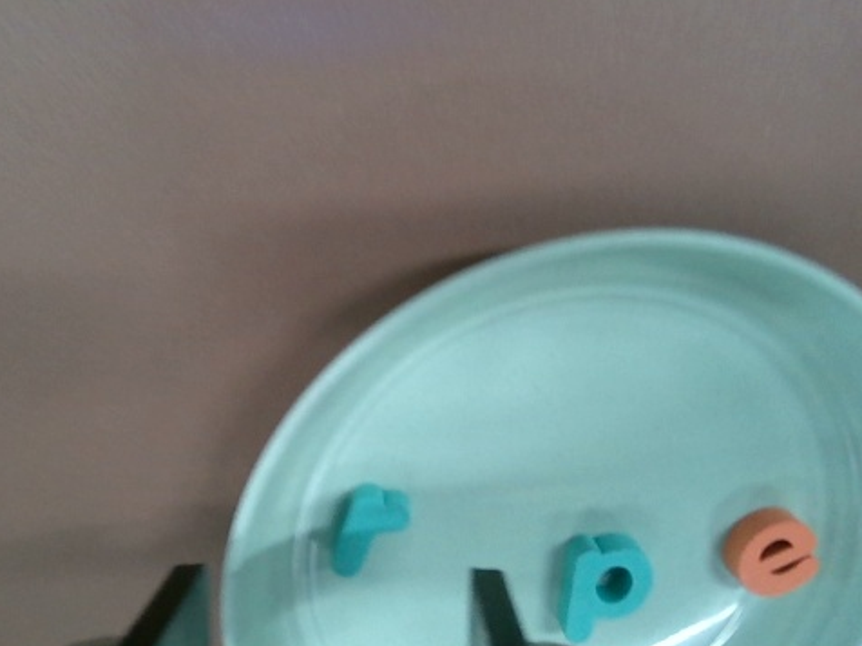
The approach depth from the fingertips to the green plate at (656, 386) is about 29 mm.
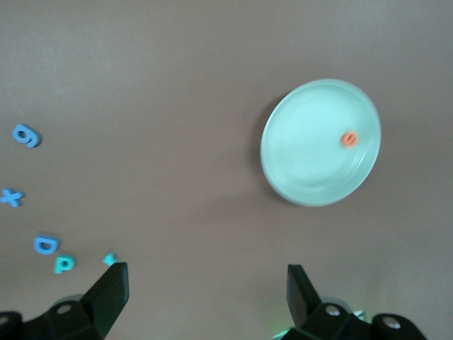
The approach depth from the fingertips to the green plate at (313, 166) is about 299 mm.
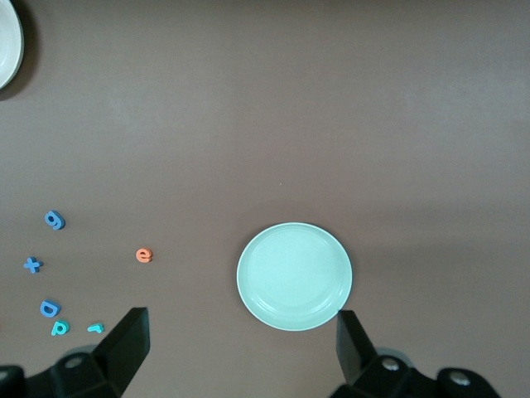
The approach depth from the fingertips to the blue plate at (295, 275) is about 394 mm.
